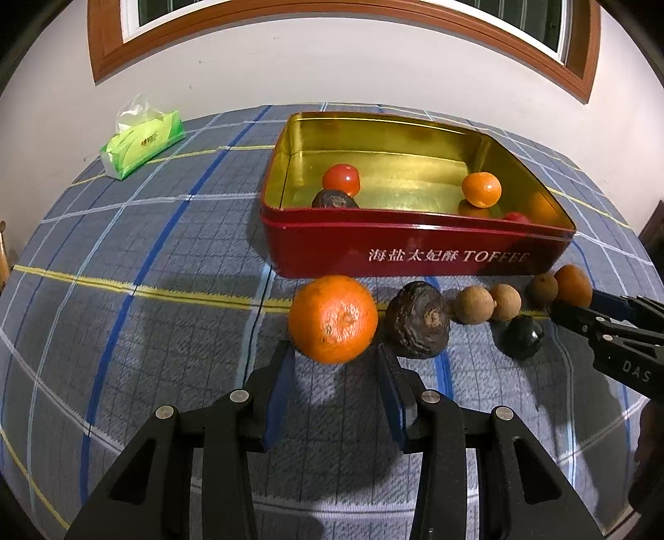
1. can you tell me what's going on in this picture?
black robot grippers reach over a plaid-covered table with assorted fruit, a metal tin and a tissue pack on it.
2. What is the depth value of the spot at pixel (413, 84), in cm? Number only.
46.4
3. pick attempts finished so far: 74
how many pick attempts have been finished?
74 pick attempts
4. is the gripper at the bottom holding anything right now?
it doesn't seem to be holding anything, its jaws are open.
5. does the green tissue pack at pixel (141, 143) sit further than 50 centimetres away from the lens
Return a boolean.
False
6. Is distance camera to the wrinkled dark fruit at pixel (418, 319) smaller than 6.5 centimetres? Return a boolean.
False
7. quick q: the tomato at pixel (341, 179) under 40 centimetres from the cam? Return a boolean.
True
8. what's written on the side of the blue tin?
the tin is red, and it says toffee
